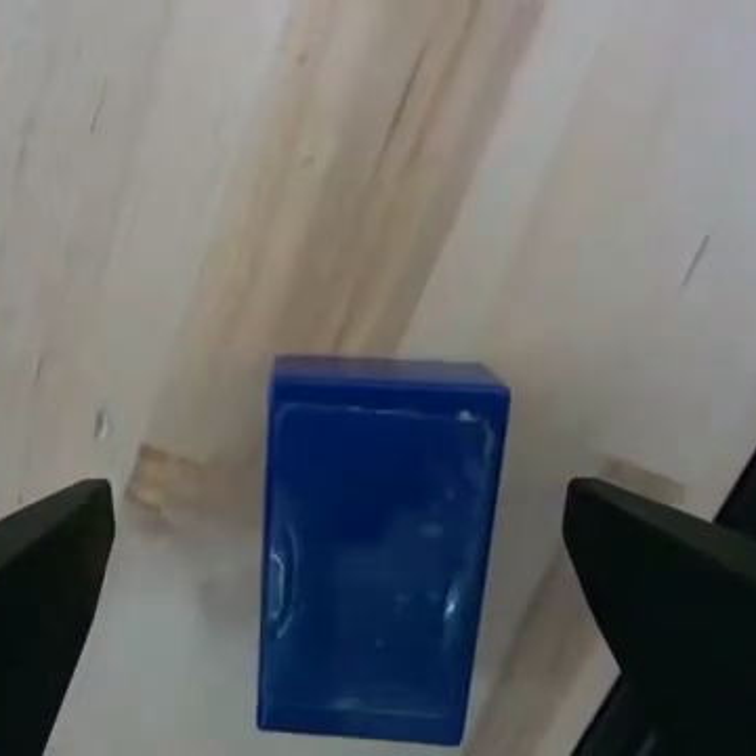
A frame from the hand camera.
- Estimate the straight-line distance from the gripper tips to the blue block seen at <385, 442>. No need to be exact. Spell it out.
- Two centimetres.
